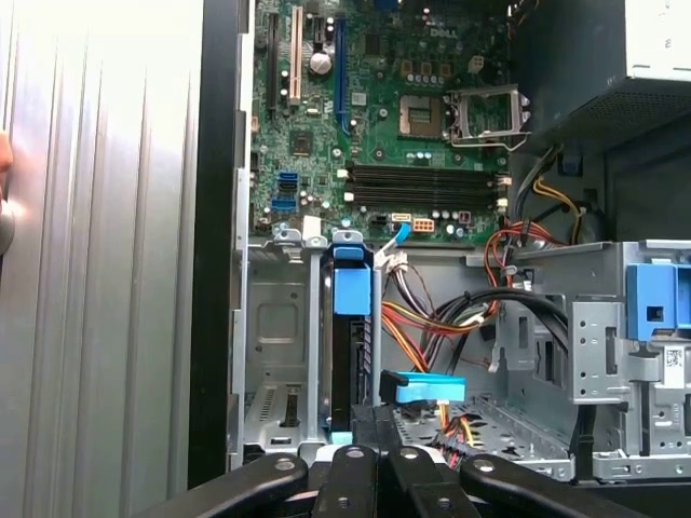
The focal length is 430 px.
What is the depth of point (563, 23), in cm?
34.5
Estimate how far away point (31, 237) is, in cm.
38.8
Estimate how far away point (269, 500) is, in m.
0.096
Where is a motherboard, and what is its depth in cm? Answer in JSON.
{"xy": [387, 121], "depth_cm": 40.9}
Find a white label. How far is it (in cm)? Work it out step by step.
Position in the image: (675, 353)
Endpoints: (674, 345), (674, 387)
Span in pixels = 387 - 345 = 42 px
True span ≈ 2.6 cm
Distance = focal length × true span / span in pixels = 430 × 2.6 / 42 = 26.6 cm
